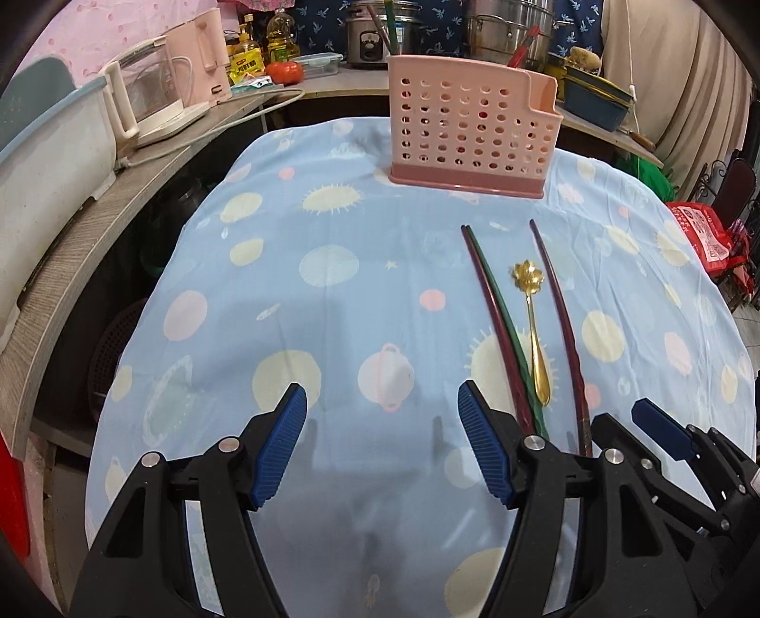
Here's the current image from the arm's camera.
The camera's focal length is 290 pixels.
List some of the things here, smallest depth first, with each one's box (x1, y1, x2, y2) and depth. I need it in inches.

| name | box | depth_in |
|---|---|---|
| dark red chopstick | [530, 220, 592, 457] | 5.9 |
| dark red chopstick | [461, 226, 534, 434] | 6.1 |
| green chopstick | [466, 226, 549, 440] | 6.2 |
| gold flower spoon | [513, 261, 551, 406] | 8.3 |
| pink plastic basket | [389, 55, 562, 198] | 9.3 |
| red tomato | [266, 61, 304, 86] | 22.0 |
| clear plastic container | [293, 52, 342, 79] | 23.6 |

